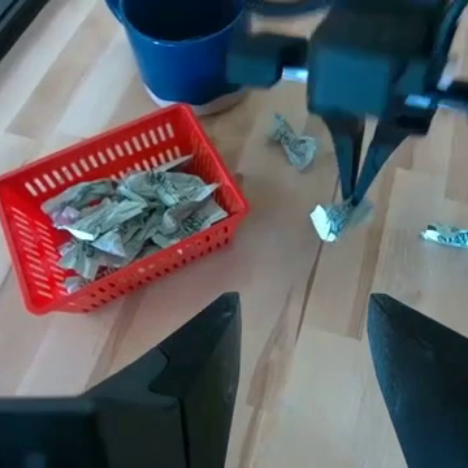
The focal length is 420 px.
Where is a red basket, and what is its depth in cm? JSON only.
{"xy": [152, 141], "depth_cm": 33.3}
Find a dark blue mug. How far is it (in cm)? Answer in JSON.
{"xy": [181, 30], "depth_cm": 39.3}
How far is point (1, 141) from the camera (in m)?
0.38
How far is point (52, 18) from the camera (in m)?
0.45
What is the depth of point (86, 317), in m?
0.31
